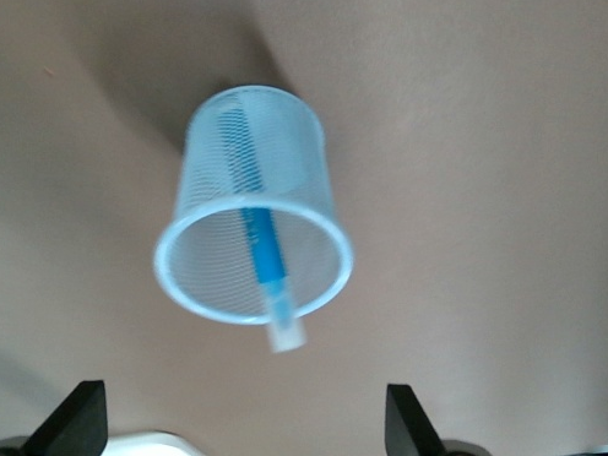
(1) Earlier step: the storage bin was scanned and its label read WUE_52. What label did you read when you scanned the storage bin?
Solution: WUE_52
(2) Distance of the pale blue translucent cup @ (255, 221) from the lens?
Solution: 9.2 inches
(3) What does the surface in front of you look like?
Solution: It is a plain, mostly bare greyish-beige surface.
(4) depth of the spot at (80, 166)
Solution: 11.1 inches
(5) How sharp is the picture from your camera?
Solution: Soft and slightly blurry
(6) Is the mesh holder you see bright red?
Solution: No, the mesh holder is light blue.
(7) The spot at (250, 205) vs the spot at (25, 79): is the first one nearer the camera?
Solution: yes
